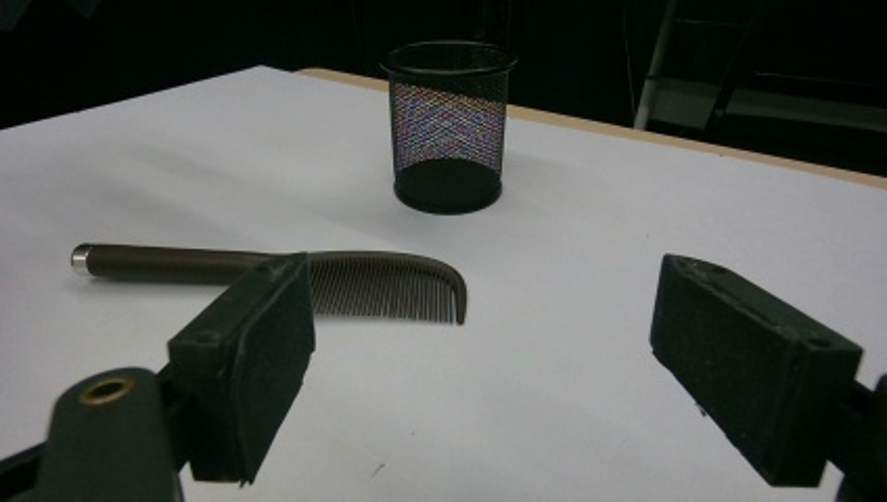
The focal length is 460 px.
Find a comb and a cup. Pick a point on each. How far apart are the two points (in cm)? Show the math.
Comb: at (390, 285), depth ≈ 25.4 cm
Cup: at (448, 76), depth ≈ 26.1 cm
Offset in the image plane ≈ 12.4 cm
Depth offset = 26.1 − 25.4 = 0.7 cm
Straight-line distance = √(offset in the image plane² + depth offset²) = √(12.4² + 0.7²) = 12.4 cm
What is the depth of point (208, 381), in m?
0.062
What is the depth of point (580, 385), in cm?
20.3
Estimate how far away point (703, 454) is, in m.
0.176
